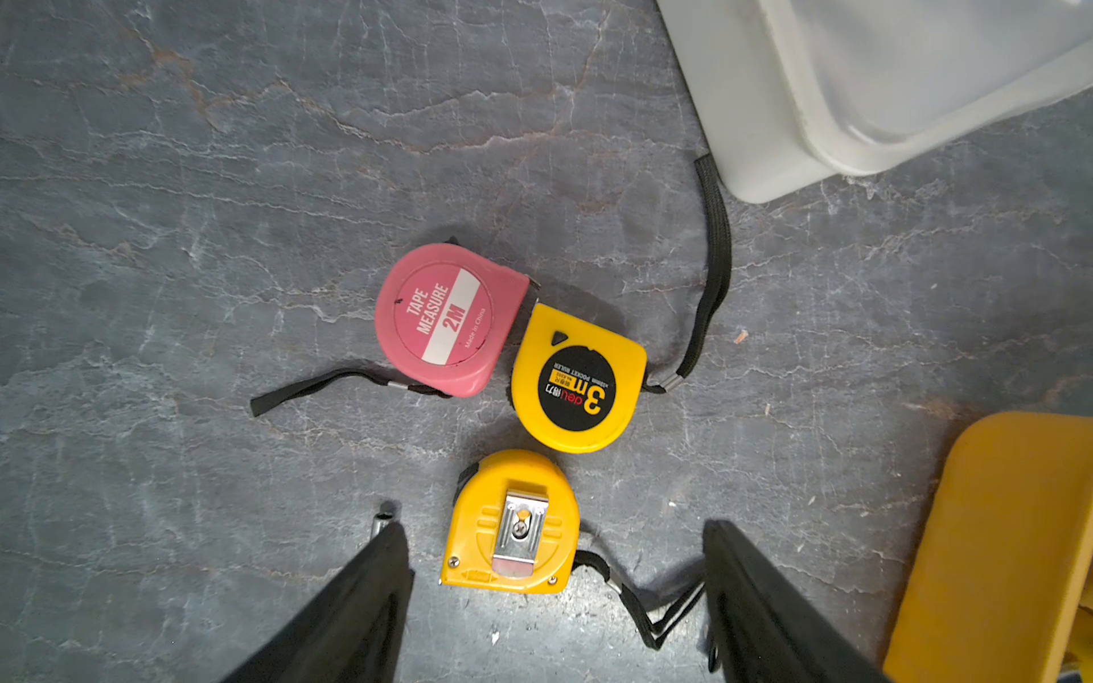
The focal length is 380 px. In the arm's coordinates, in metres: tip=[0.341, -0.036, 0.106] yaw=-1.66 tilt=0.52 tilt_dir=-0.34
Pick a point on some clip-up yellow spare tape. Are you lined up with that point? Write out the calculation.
Clip-up yellow spare tape: pixel (509, 567)
Spot straight below the gripper: (528, 456)
Gap right in the picture ≈ -0.009 m
Gap up in the picture ≈ -0.043 m
Picture right, in the arm's axes = (cos(yaw), sin(yaw)) = (cos(-1.66), sin(-1.66)) = (-0.089, -0.996)
Picture up, in the arm's axes = (-sin(yaw), cos(yaw)) = (0.996, -0.089)
Move = gap right × picture right + gap up × picture up = -0.009 × (-0.089, -0.996) + (-0.043) × (0.996, -0.089) = (-0.042, 0.013) m
Target = tip + move = (0.341, -0.036) + (-0.042, 0.013) = (0.299, -0.023) m
Distance to move = √((-0.042)² + 0.013²) = 0.044 m
Lined up (within 0.02 m)? 0.044 ≥ 0.02, so no
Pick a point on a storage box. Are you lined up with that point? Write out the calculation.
Storage box: pixel (1000, 544)
Spot straight below the gripper: (528, 456)
Gap right in the picture ≈ 0.212 m
Gap up in the picture ≈ -0.040 m
Picture right, in the arm's axes = (cos(yaw), sin(yaw)) = (cos(-1.66), sin(-1.66)) = (-0.089, -0.996)
Picture up, in the arm's axes = (-sin(yaw), cos(yaw)) = (0.996, -0.089)
Move = gap right × picture right + gap up × picture up = 0.212 × (-0.089, -0.996) + (-0.040) × (0.996, -0.089) = (-0.059, -0.208) m
Target = tip + move = (0.341, -0.036) + (-0.059, -0.208) = (0.282, -0.244) m
Distance to move = √((-0.059)² + (-0.208)²) = 0.216 m
Lined up (within 0.02 m)? 0.216 ≥ 0.02, so no
